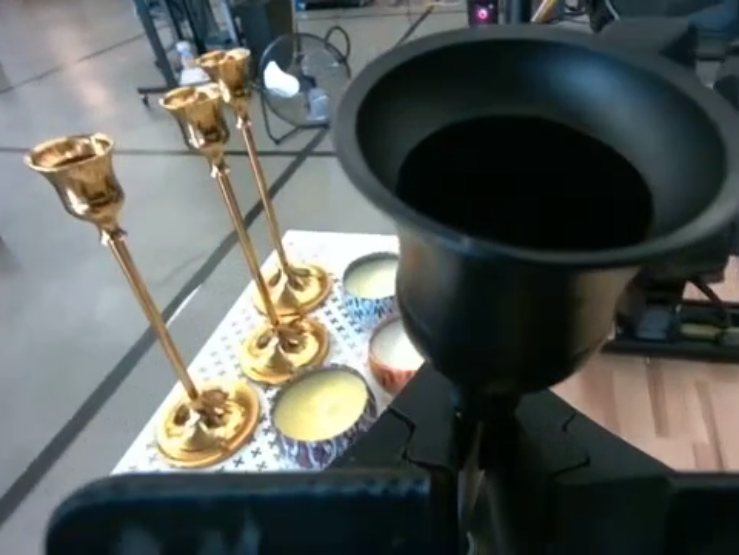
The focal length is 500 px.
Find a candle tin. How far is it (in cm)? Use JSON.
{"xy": [313, 454], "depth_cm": 27.7}
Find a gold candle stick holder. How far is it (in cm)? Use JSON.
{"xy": [210, 418], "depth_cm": 31.6}
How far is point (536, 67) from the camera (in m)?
0.076
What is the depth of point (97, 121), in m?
3.508
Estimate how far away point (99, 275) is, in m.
2.331
